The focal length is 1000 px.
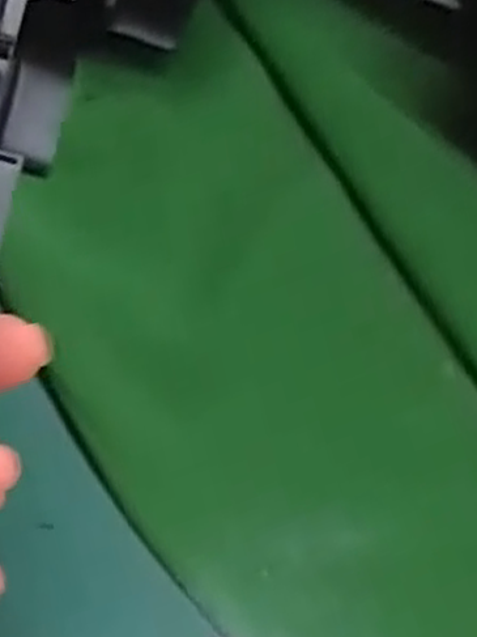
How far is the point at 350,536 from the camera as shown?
0.270 m

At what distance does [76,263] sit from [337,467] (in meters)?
0.099

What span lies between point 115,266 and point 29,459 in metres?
0.068

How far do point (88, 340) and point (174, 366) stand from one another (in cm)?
2.6

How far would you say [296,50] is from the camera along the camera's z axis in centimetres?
35.2

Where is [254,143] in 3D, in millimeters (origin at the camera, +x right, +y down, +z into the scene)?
(5, -57, 334)

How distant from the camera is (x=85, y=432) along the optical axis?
276 millimetres

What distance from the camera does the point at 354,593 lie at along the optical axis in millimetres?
264

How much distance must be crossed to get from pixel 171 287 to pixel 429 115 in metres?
0.109

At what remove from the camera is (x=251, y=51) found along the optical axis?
1.141ft

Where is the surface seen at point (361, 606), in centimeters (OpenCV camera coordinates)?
(3.2, 7.5, 26.3)

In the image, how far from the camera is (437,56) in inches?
13.95

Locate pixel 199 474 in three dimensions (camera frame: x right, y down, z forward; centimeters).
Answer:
(-1.1, 4.3, 27.8)

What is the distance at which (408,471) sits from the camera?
0.920 feet

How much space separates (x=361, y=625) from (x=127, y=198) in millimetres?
149

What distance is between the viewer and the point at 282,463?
0.924ft

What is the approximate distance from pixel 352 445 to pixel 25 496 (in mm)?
92

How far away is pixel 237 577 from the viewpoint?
263mm
